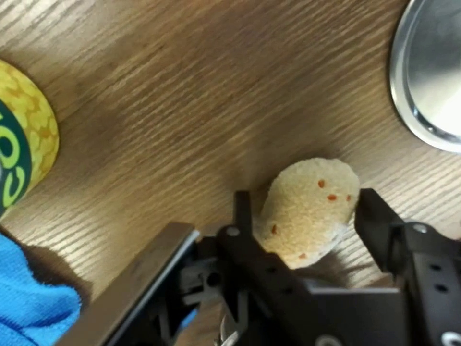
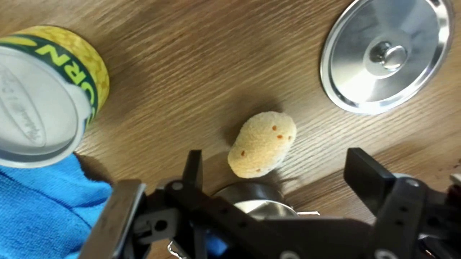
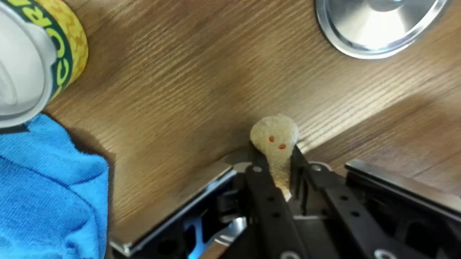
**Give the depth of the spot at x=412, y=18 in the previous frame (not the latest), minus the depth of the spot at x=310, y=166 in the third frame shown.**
2.1 inches

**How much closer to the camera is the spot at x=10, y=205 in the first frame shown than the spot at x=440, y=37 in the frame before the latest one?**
2.5 inches

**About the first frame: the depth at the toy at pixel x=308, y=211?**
5.8 inches

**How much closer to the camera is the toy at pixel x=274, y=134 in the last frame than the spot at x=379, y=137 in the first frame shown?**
1.0 inches

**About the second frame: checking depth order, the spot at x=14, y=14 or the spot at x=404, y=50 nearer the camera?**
the spot at x=14, y=14

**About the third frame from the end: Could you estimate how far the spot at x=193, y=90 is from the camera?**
6.2 inches

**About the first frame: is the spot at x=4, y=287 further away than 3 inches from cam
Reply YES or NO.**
YES

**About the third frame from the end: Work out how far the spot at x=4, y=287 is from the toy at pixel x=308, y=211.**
6.5 inches

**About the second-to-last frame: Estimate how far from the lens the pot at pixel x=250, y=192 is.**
8.8 inches

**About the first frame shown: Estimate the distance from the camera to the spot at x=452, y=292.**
3.3 inches

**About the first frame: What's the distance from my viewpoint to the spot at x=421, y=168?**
6.9 inches

